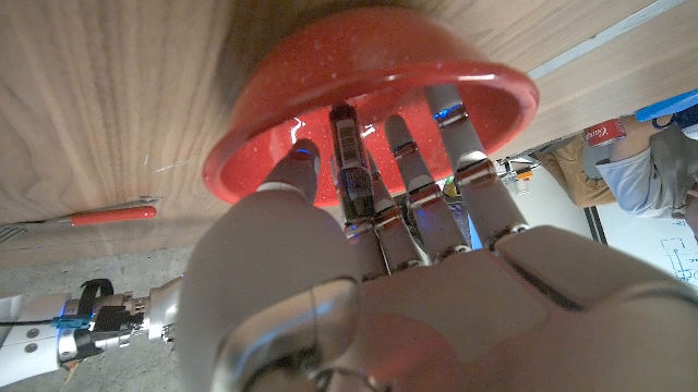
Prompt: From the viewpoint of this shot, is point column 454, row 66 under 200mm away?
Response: yes

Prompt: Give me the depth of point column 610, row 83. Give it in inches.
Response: approximately 8.7in

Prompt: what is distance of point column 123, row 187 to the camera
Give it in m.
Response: approximately 0.227m

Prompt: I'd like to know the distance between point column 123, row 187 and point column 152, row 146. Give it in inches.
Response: approximately 3.7in

